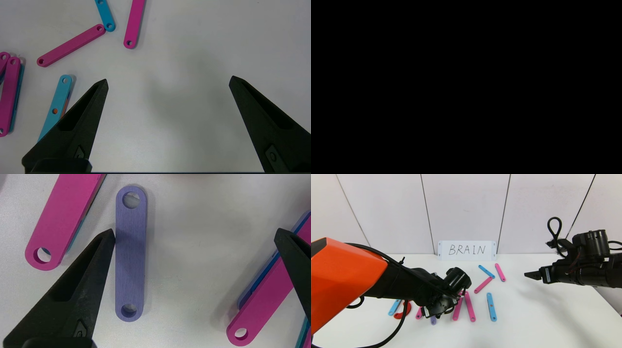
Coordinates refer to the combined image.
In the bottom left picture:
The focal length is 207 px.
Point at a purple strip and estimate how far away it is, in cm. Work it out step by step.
Pixel: (130, 253)
Endpoints: (129, 321), (131, 185)
Apparent span = √((131 − 129)² + (321 − 185)²) = 136 px
Physical span ≈ 8.8 cm
Distance = focal length × physical span / apparent span = 207 × 8.8 / 136 = 13.4 cm
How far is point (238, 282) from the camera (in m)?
0.146
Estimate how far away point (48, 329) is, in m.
0.063
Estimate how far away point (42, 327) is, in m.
0.064
